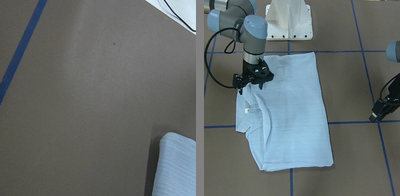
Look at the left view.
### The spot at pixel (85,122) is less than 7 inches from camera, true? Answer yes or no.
no

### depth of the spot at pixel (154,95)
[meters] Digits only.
0.404

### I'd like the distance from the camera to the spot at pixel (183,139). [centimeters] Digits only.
38.5

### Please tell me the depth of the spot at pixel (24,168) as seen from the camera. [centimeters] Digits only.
28.4

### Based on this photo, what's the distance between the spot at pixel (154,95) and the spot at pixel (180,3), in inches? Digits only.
15.1

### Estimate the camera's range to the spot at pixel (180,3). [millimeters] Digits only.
667

